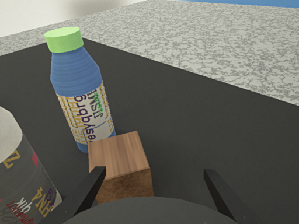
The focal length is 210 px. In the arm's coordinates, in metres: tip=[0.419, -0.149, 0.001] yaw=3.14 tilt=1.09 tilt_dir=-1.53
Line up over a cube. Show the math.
Cube: at (121, 167)
Spot straight below the gripper: (160, 220)
Error right in the image ≈ -0.027 m
Error up in the image ≈ 0.018 m
Image right, in the arm's axes = (cos(yaw), sin(yaw)) = (cos(3.14), sin(3.14)) = (-1.000, 0.002)
Image up, in the arm's axes = (-sin(yaw), cos(yaw)) = (-0.002, -1.000)
Move = error right × image right + error up × image up = -0.027 × (-1.000, 0.002) + 0.018 × (-0.002, -1.000) = (0.027, -0.018) m
New position = tip + move = (0.419, -0.149) + (0.027, -0.018) = (0.446, -0.167) m
Length of the move = √(0.027² + (-0.018)²) = 0.032 m
Lined up to begin with (within 0.02 m)? 0.032 ≥ 0.02, so no
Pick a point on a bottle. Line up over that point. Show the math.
Bottle: at (79, 87)
Spot straight below the gripper: (160, 220)
Error right in the image ≈ -0.068 m
Error up in the image ≈ 0.079 m
Image right, in the arm's axes = (cos(yaw), sin(yaw)) = (cos(3.14), sin(3.14)) = (-1.000, 0.002)
Image up, in the arm's axes = (-sin(yaw), cos(yaw)) = (-0.002, -1.000)
Move = error right × image right + error up × image up = -0.068 × (-1.000, 0.002) + 0.079 × (-0.002, -1.000) = (0.068, -0.079) m
New position = tip + move = (0.419, -0.149) + (0.068, -0.079) = (0.487, -0.228) m
Length of the move = √(0.068² + (-0.079)²) = 0.104 m
Lined up to begin with (within 0.02 m)? 0.104 ≥ 0.02, so no
